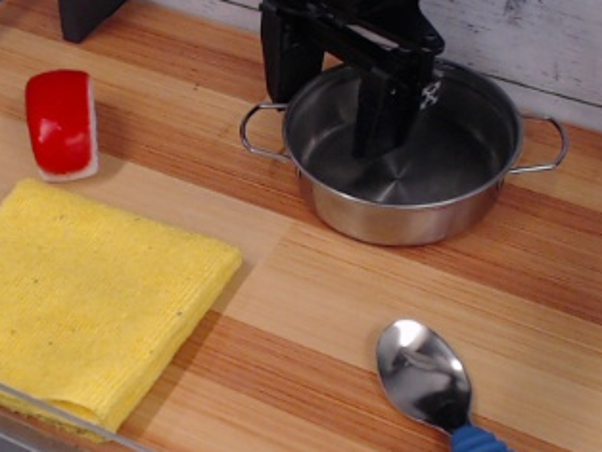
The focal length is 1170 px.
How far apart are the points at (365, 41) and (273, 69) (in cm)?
5.1
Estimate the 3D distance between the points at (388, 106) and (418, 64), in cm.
2.2
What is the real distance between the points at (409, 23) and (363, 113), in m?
0.04
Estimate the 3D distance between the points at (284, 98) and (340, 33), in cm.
5.4
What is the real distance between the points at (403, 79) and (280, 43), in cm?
6.9
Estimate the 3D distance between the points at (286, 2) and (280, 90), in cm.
4.2
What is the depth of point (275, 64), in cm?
51.9
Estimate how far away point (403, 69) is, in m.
0.47
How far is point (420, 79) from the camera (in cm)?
46.8
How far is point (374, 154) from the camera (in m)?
0.49
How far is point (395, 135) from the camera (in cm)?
50.7
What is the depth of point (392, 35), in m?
0.46
